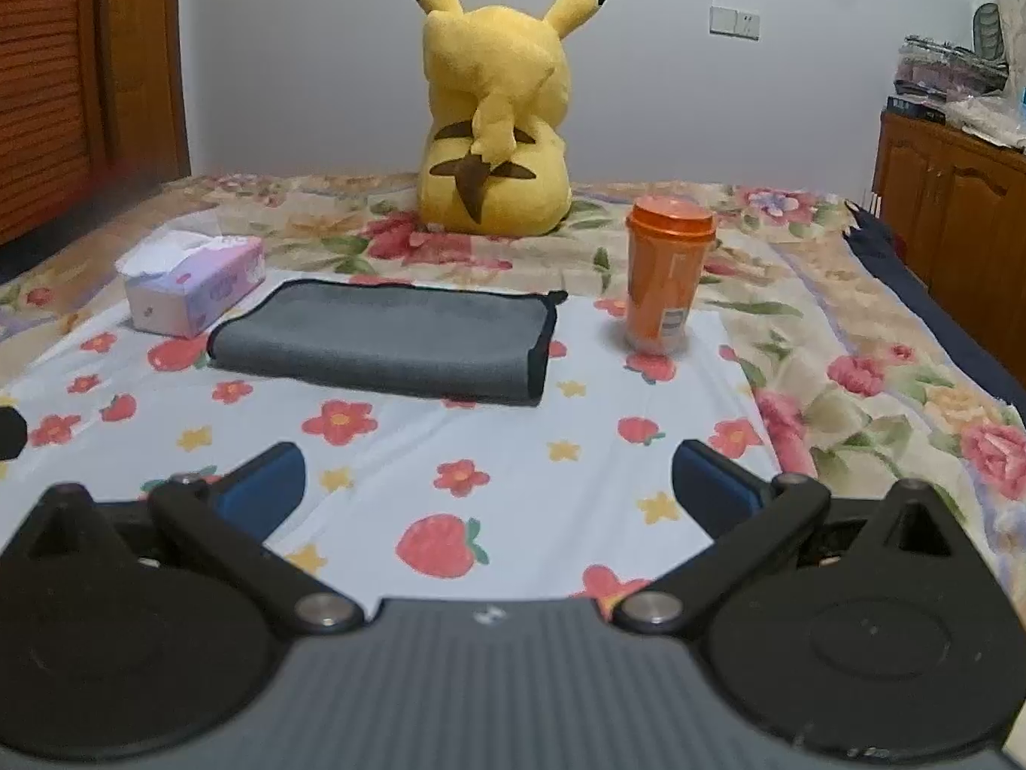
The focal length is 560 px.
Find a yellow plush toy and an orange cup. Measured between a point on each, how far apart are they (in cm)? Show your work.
Yellow plush toy: at (495, 175), depth ≈ 78.3 cm
Orange cup: at (670, 229), depth ≈ 45.2 cm
Difference in the image plane ≈ 19.4 cm
Depth difference = 78.3 − 45.2 = 33.1 cm
Distance = √(difference in the image plane² + depth difference²) = √(19.4² + 33.1²) = 38.4 cm
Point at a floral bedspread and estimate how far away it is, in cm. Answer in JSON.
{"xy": [863, 403], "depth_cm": 45.5}
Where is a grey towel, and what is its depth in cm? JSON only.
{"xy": [403, 339], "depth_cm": 49.3}
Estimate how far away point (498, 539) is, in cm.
30.9
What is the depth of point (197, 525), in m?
0.071
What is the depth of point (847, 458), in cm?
38.1
